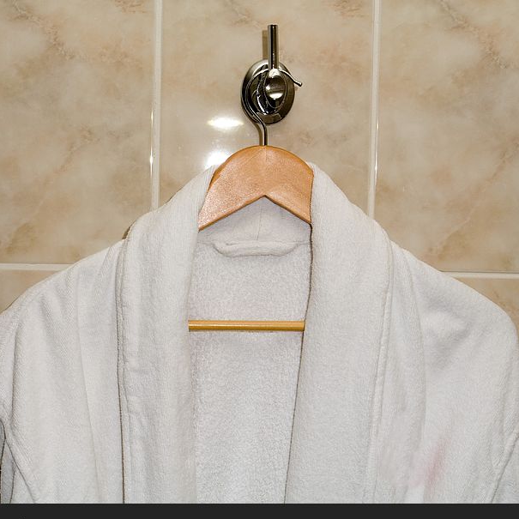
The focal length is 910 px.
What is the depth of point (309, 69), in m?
1.042
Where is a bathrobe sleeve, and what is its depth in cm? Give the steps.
Location: (57, 389)
Endpoints: (52, 501), (68, 268)
Size in pixels = √((68 - 52)² + (501 - 268)²) = 234 px
True size ≈ 22.3 cm
Distance = focal length × true size / size in pixels = 910 × 22.3 / 234 = 86.7 cm
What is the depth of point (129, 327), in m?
0.854
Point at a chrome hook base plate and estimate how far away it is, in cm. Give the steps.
Location: (258, 93)
Endpoints: (256, 63), (274, 123)
Size in pixels = √((274 - 256)² + (123 - 63)²) = 63 px
True size ≈ 7.0 cm
Distance = focal length × true size / size in pixels = 910 × 7.0 / 63 = 101.1 cm
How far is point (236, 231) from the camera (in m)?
0.932
